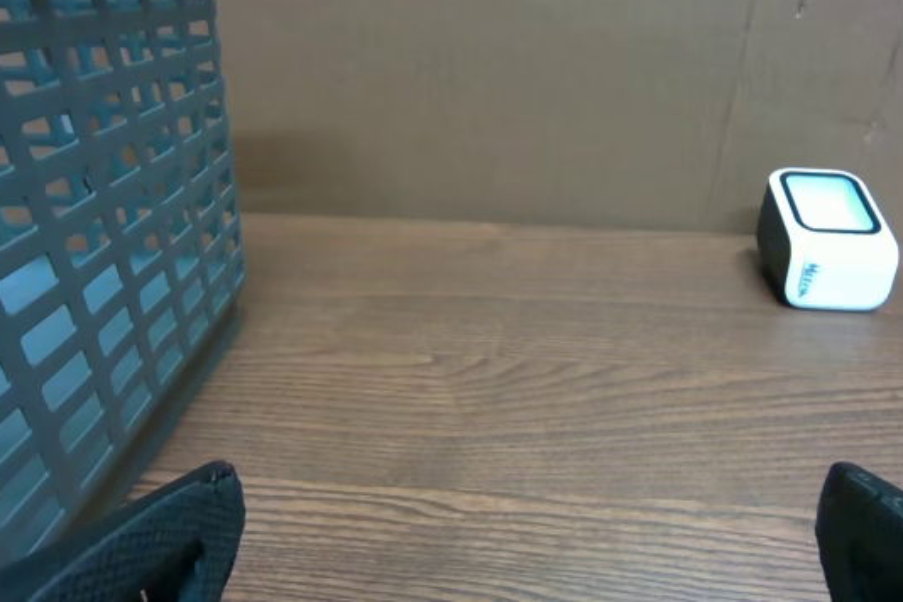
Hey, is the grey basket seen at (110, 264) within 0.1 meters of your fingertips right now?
No

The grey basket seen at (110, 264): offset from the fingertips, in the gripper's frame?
Left by 0.187 meters, down by 0.023 meters, forward by 0.159 meters

